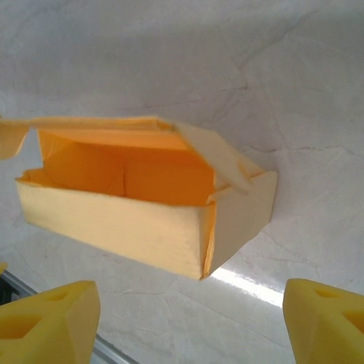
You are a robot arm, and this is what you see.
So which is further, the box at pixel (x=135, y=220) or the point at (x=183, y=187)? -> the point at (x=183, y=187)
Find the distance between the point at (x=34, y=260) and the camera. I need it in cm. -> 38.8 cm
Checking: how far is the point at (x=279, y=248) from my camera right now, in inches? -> 8.8 in
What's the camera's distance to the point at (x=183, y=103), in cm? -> 26.3 cm
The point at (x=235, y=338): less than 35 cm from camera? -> yes
